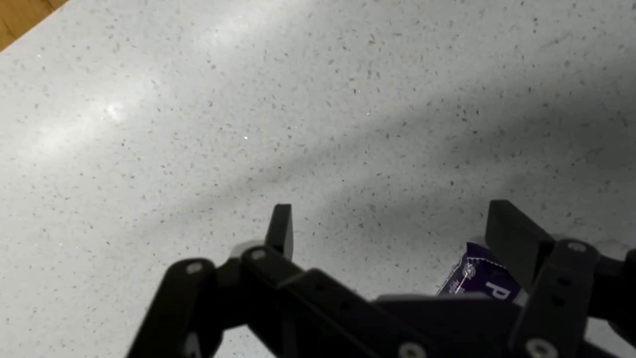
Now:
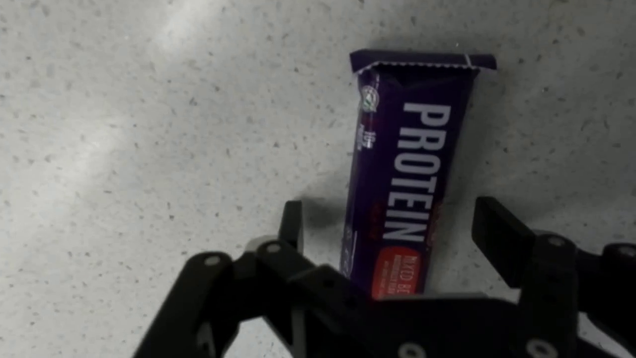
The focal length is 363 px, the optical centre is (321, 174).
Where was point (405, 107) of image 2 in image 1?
[486, 284]
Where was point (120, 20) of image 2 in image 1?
[345, 171]
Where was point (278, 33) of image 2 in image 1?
[429, 212]
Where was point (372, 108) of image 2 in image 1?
[468, 276]
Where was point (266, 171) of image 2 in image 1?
[383, 276]
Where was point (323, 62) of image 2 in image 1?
[446, 235]
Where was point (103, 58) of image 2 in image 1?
[323, 185]
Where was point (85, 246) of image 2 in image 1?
hidden
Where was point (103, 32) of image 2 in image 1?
[331, 173]
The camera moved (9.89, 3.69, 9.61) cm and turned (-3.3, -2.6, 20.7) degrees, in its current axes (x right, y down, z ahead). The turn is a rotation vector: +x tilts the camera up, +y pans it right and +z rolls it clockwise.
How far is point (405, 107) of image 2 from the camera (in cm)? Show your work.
In image 1: (486, 284)
Lens distortion: small
Without the rotation = (486, 284) rotated by (3.3, 2.6, -20.7) degrees = (529, 196)
Shift in x = 529 - 405 = 124 px
Pixels from centre = 529 - 321 = 208 px
Depth = (focal length * move right - pixels from centre * move ahead) / shift = (363 * 9.89 - 208 * 9.61) / 124 = (3590.07 - 1998.88) / 124 = 1591.19 / 124 = 12.8 cm
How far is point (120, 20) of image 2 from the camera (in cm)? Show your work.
In image 1: (345, 171)
Lens distortion: small
Without the rotation = (345, 171) rotated by (3.3, 2.6, -20.7) degrees = (355, 139)
Shift in x = 355 - 120 = 235 px
Pixels from centre = 355 - 321 = 34 px
Depth = (focal length * move right - pixels from centre * move ahead) / shift = (363 * 9.89 - 34 * 9.61) / 235 = (3590.07 - 326.74) / 235 = 3263.33 / 235 = 13.9 cm
